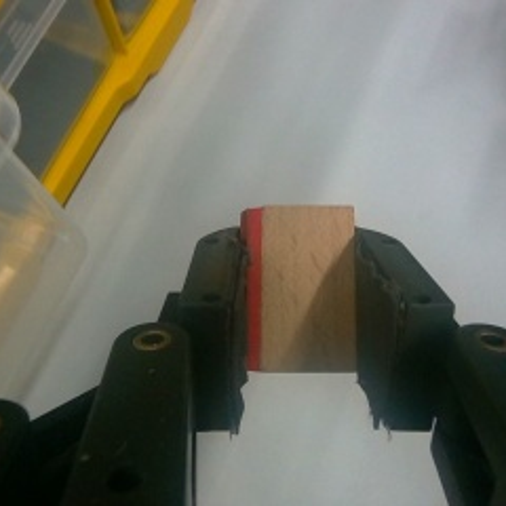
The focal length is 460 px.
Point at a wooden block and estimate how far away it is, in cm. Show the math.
Location: (300, 275)
Edge pixels: (298, 207), (301, 369)
Size in the image = sqrt((301 - 298)^2 + (369 - 207)^2) = 162 px
Actual size: about 3.1 cm
Distance from the camera = focal length * actual size / size in the image = 460 * 3.1 / 162 = 8.8 cm
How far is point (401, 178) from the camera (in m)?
0.264
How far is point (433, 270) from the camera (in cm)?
24.7
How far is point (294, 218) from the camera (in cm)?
9.0
